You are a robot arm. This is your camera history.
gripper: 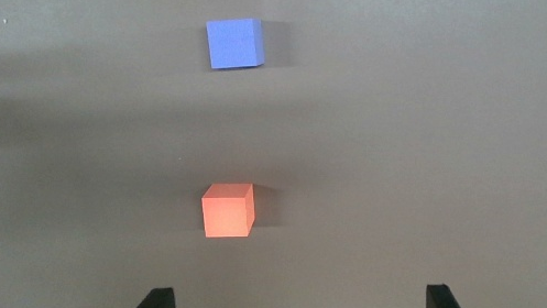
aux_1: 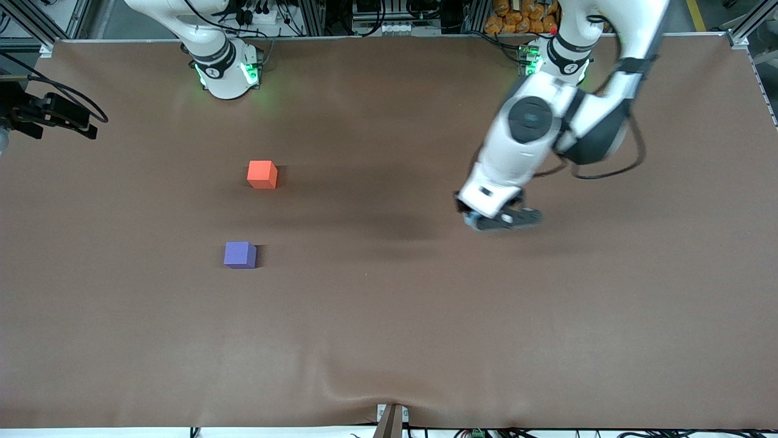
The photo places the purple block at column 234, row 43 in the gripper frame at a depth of 544 mm.
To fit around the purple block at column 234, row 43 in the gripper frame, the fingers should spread 71 mm.
